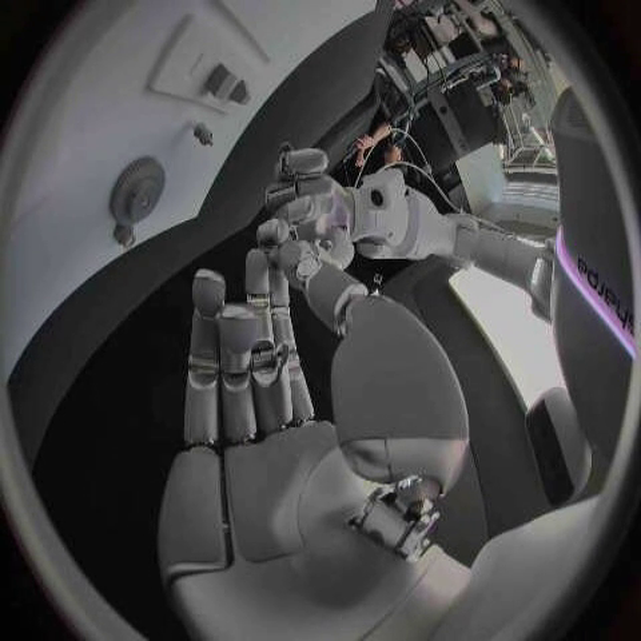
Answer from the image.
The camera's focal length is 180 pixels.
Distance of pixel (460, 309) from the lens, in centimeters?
Maybe 155.4 cm.

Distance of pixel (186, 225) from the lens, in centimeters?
Maybe 25.7 cm.

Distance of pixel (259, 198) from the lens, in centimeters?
Maybe 53.3 cm.

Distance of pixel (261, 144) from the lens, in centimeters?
Maybe 27.1 cm.

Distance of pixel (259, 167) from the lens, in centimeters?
Maybe 34.9 cm.

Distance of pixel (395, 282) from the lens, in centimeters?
Maybe 255.2 cm.

